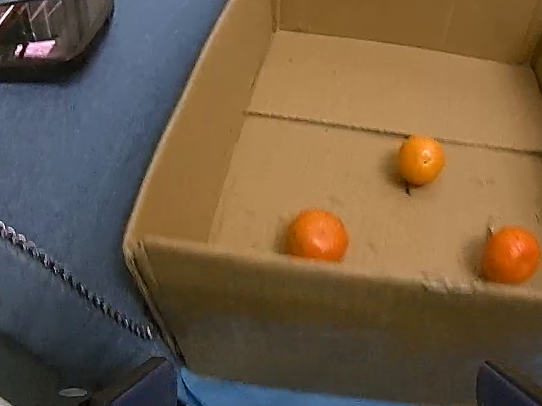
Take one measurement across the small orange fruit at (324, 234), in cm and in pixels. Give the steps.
True size ≈ 3.8 cm
Edges: (287, 230), (348, 238)
Size in pixels = √((348 - 287)² + (238 - 230)²) = 62 px
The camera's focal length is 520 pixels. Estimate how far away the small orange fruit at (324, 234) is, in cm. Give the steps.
Depth = focal length · true size / size in pixels = 520 · 3.8 / 62 = 31.9 cm
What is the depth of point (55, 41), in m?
0.242
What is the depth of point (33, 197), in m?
0.217
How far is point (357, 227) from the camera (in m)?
0.356
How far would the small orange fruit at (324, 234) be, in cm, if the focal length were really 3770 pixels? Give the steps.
Depth = focal length · true size / size in pixels = 3770 · 3.8 / 62 = 231.1 cm
